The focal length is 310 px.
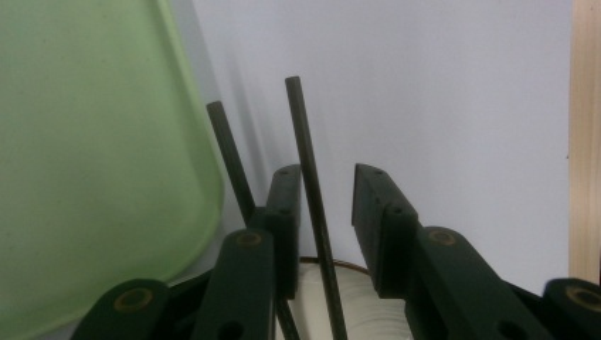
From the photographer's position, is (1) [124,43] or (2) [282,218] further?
(1) [124,43]

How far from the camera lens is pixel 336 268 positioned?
0.469 ft

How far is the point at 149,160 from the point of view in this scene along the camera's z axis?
0.106 metres

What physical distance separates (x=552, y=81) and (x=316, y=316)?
199 millimetres

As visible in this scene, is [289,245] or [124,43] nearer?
[289,245]

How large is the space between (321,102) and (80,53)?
8.6cm

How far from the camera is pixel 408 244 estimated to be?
73 millimetres

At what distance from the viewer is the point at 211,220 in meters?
0.112

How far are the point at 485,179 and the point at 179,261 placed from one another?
17.0cm

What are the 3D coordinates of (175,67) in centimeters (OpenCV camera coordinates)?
(-4.2, -3.5, 10.3)

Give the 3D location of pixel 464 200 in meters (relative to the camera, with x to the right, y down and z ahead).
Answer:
(0.094, 0.018, 0.176)

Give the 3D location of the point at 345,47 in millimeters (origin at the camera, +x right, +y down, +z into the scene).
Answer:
(20, -53, 133)

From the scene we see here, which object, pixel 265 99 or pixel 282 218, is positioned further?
pixel 265 99

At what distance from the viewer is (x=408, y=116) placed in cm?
15.2

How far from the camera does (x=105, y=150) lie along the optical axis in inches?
3.98

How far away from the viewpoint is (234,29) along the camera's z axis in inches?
4.50

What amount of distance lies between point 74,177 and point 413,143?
143mm

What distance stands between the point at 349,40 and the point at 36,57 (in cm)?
11.1

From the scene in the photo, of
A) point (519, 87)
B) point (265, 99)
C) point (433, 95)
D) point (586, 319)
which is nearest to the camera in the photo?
point (586, 319)

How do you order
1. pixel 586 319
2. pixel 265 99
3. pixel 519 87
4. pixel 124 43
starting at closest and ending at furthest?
pixel 586 319 < pixel 124 43 < pixel 265 99 < pixel 519 87

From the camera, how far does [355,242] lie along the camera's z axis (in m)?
0.149

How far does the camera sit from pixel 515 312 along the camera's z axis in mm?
49

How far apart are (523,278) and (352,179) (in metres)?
0.162
